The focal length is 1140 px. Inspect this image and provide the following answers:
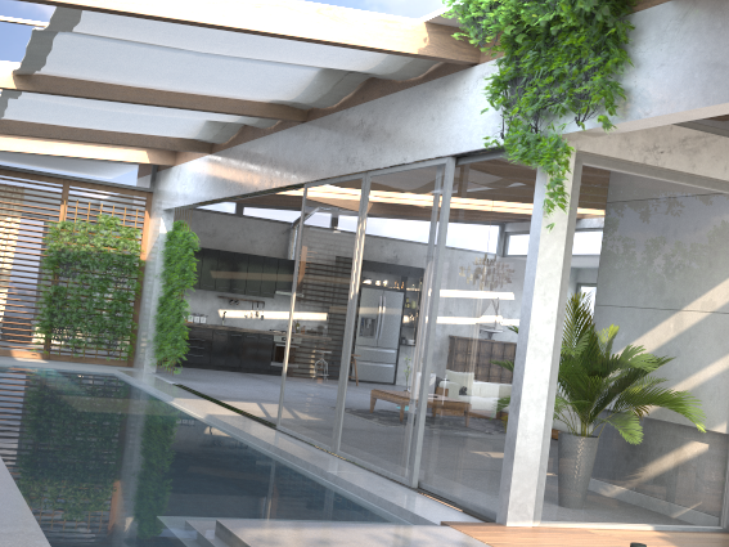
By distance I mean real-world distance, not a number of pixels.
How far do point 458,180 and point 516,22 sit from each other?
2.00m

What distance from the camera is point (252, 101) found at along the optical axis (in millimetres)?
12765

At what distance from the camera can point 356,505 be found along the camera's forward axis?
8.51 meters

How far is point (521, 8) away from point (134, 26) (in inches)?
125

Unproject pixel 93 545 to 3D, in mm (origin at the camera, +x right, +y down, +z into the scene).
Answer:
(-1477, 1484, 6302)

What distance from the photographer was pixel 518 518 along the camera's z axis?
7778 millimetres

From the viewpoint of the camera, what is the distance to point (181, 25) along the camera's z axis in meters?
9.03

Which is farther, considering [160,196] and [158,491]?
[160,196]

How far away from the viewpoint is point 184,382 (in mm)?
17971

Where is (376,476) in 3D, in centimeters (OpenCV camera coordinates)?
(10, 174, 972)

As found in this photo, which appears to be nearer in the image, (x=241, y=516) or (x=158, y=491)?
(x=241, y=516)

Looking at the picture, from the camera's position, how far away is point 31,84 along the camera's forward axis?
39.1 feet

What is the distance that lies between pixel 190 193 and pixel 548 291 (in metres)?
10.7

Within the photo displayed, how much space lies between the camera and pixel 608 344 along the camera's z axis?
8107 millimetres

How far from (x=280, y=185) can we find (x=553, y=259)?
616 centimetres

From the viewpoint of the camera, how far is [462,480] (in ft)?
28.3

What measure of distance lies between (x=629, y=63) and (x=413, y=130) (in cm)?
333

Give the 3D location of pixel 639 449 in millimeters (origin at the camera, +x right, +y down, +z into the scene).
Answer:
(2022, 1295, 8218)

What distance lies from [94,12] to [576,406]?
15.2ft

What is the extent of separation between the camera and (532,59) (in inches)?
315

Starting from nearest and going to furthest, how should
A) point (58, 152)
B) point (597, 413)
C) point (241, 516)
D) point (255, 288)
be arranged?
point (241, 516)
point (597, 413)
point (58, 152)
point (255, 288)

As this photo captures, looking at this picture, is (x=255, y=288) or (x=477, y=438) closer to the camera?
(x=477, y=438)

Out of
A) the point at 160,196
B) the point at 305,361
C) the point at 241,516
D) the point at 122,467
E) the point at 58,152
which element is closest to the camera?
the point at 241,516
